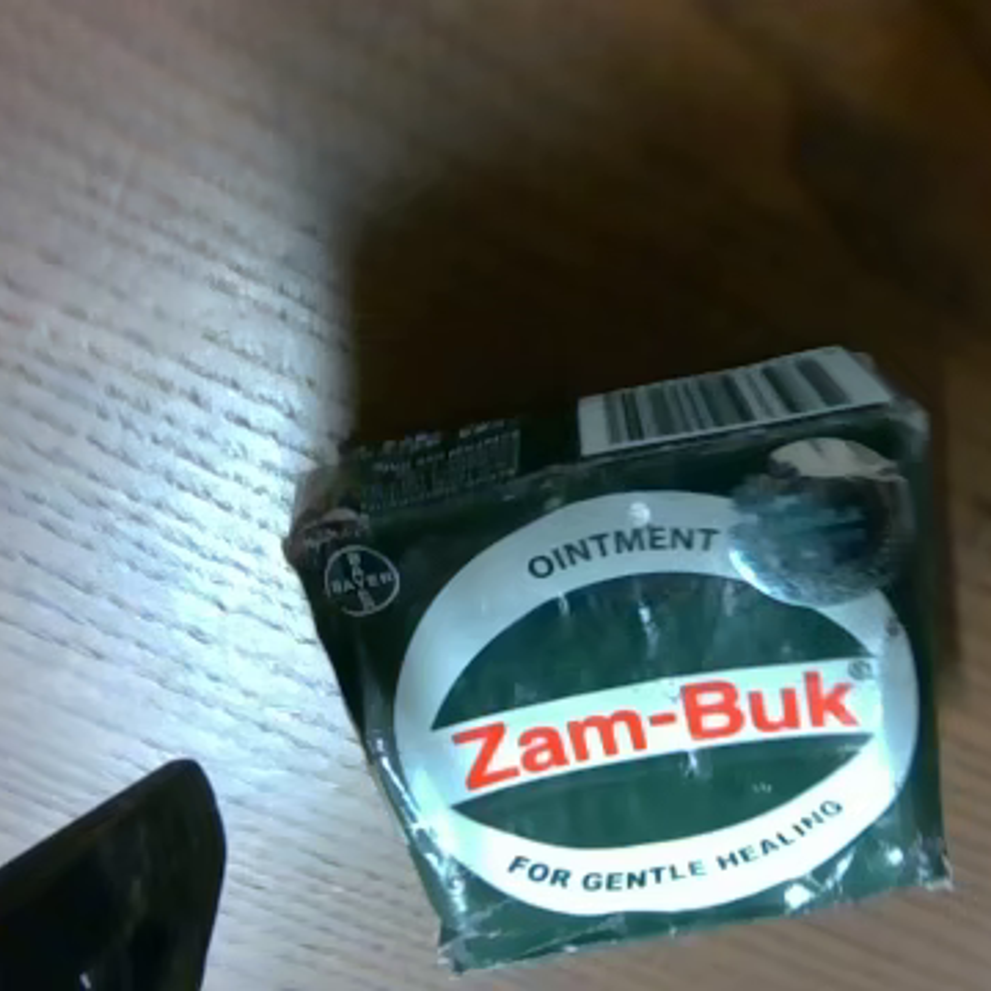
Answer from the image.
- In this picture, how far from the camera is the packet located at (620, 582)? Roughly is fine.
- 9 cm.
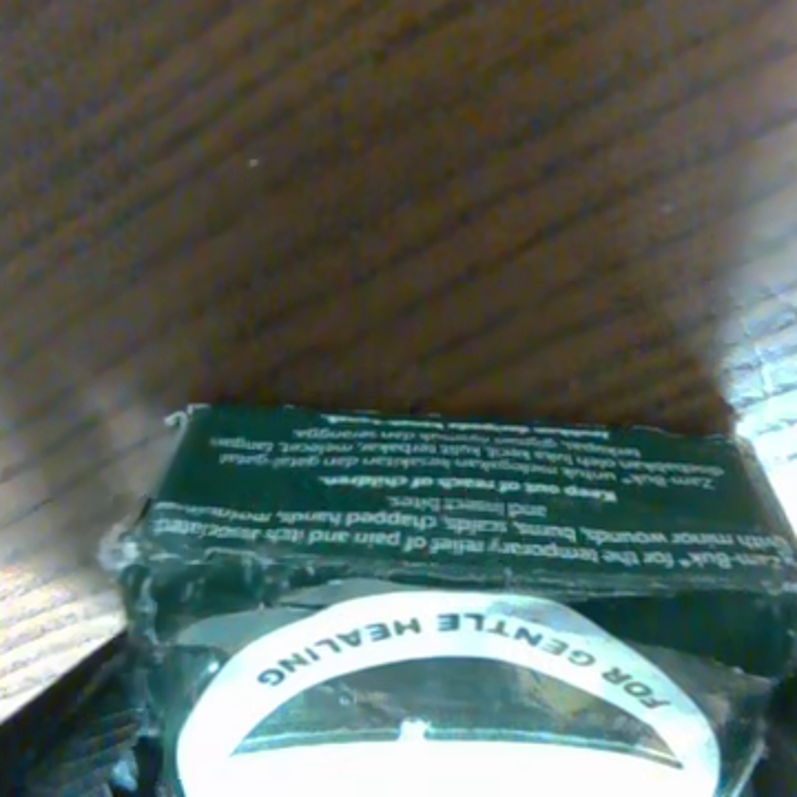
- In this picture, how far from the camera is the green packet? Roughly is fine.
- 6 cm.
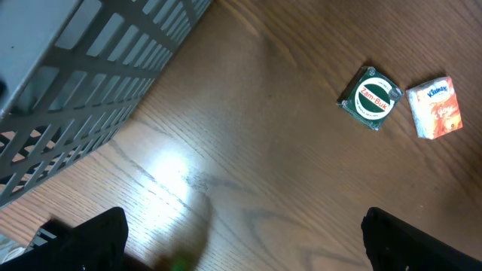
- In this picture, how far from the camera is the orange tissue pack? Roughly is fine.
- 32 cm.
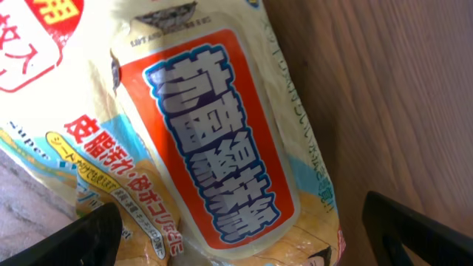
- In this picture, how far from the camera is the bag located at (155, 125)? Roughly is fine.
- 8 cm.
